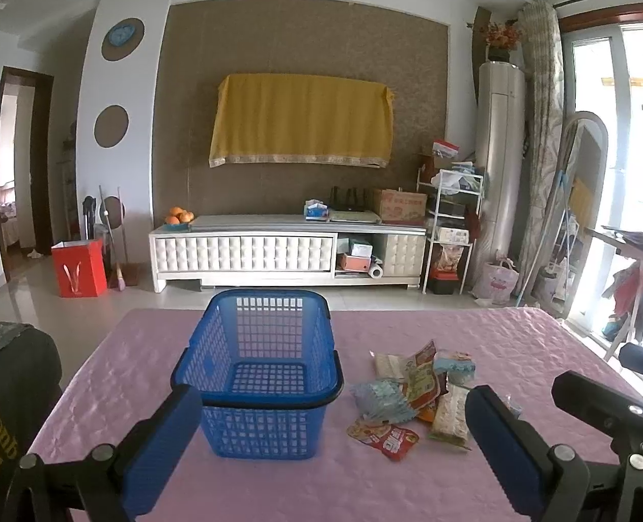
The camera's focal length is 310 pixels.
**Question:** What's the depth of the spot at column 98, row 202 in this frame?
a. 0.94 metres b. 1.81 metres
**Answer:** b. 1.81 metres

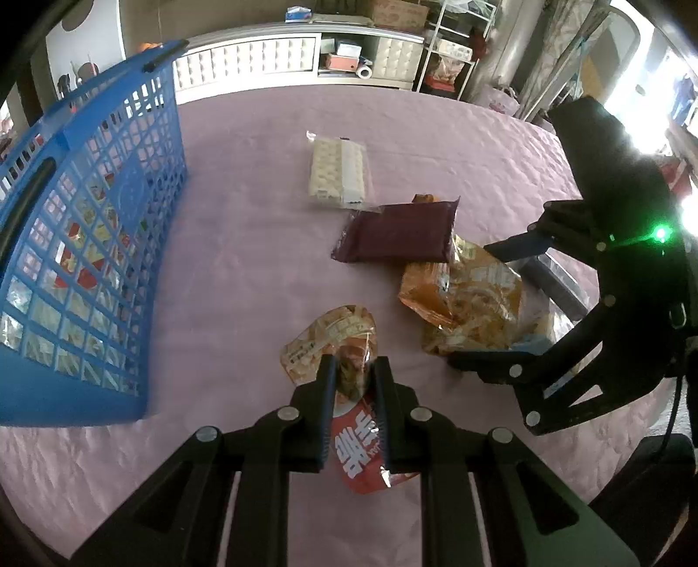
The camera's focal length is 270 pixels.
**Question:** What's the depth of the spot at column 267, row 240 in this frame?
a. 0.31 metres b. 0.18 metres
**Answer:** b. 0.18 metres

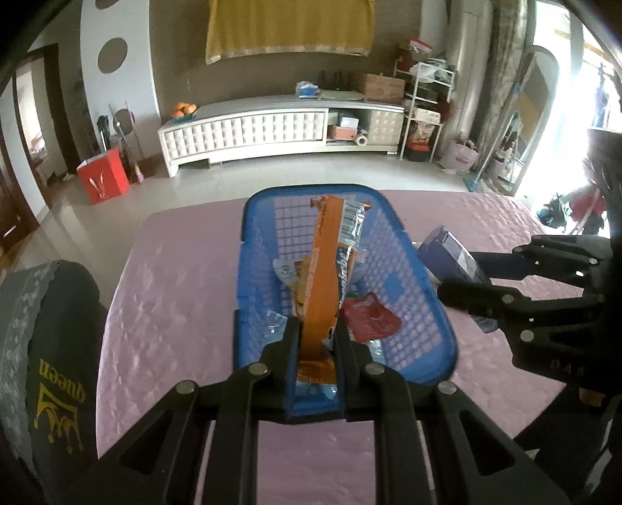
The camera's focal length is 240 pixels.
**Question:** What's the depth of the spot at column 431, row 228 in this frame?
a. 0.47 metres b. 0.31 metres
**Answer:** a. 0.47 metres

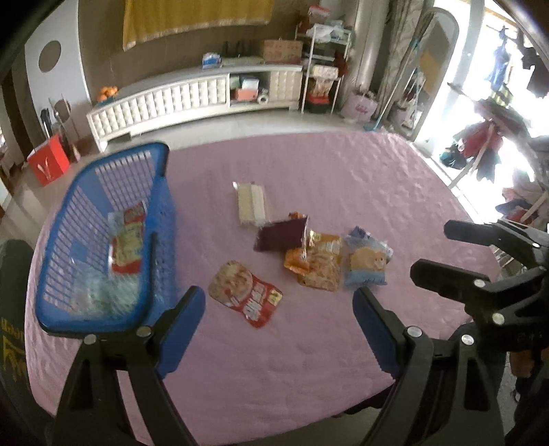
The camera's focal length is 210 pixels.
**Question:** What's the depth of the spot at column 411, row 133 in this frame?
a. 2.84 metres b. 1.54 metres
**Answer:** b. 1.54 metres

